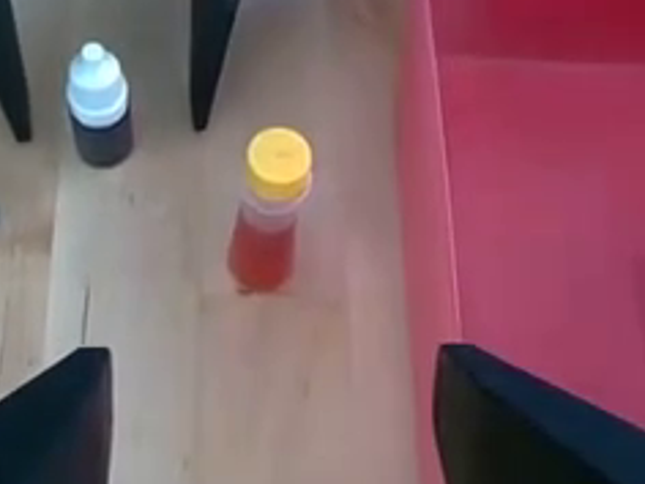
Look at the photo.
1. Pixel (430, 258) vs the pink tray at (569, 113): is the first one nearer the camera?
yes
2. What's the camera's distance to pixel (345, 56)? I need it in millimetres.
308 millimetres
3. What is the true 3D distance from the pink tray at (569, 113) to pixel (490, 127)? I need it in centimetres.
2.8 centimetres
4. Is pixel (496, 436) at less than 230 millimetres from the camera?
yes
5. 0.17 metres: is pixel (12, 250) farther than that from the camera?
yes
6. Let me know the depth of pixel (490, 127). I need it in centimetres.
30.2 centimetres
